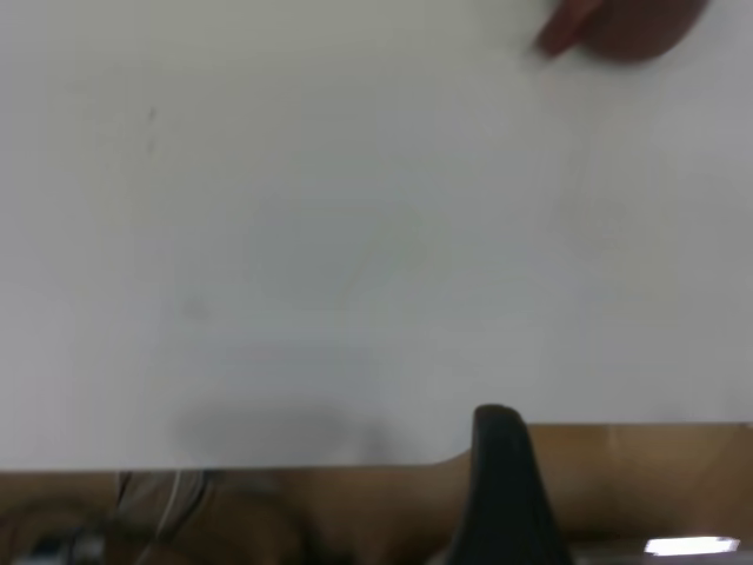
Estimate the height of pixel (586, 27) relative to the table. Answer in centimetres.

3.1 cm

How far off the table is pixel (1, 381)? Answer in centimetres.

0.0 cm

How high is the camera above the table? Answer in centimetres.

46.3 cm

